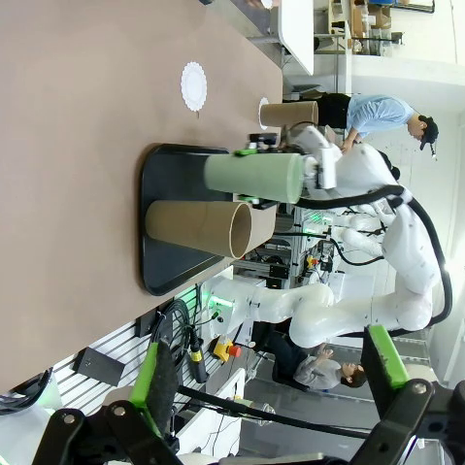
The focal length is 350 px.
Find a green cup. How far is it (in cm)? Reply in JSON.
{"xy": [271, 177], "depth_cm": 56.6}
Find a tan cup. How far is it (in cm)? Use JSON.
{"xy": [211, 227], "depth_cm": 50.0}
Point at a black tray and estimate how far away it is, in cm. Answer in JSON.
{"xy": [172, 172], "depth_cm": 61.0}
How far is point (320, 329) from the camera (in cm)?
97.9
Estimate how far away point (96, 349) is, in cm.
68.7
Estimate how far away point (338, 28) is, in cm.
351.8
